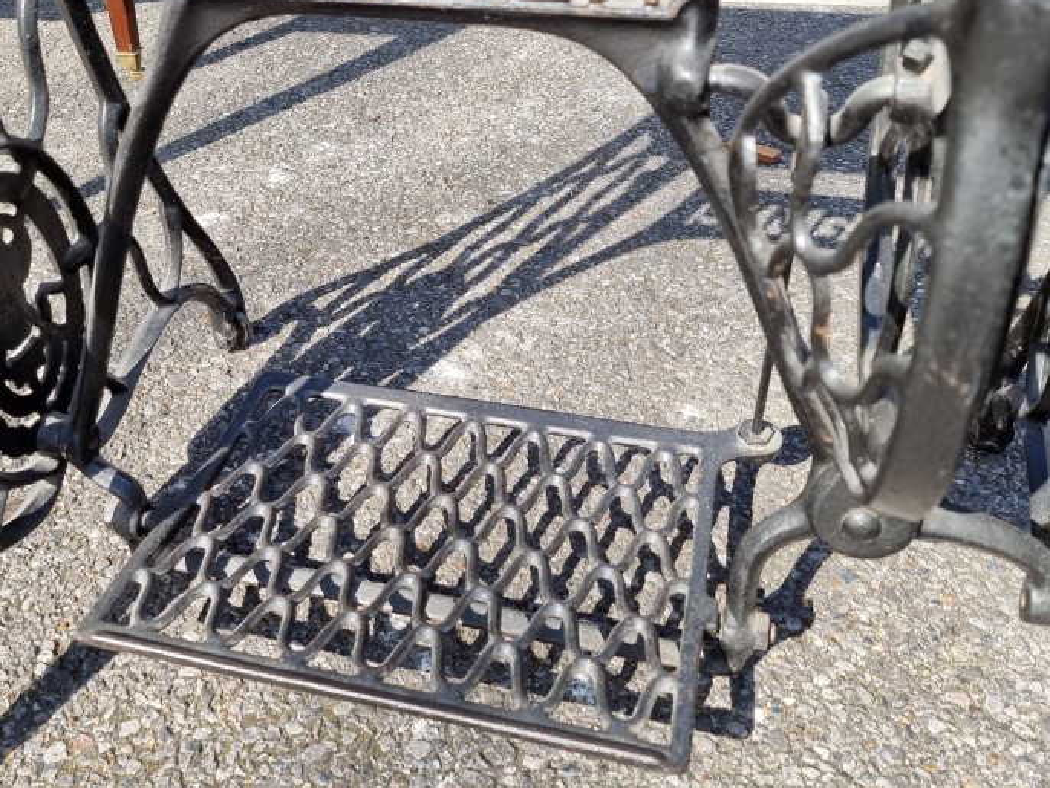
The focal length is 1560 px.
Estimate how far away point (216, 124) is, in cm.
124.5
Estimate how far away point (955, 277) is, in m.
0.57
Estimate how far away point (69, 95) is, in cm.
130.7
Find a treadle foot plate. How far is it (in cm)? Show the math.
Location: (441, 562)
Opposite edges: (149, 539), (709, 591)
Size in the image = sqrt((709 - 149)^2 + (591 - 539)^2) = 562 px
True size ≈ 29.4 cm
Depth = focal length * true size / size in the image = 1560 * 29.4 / 562 = 81.6 cm
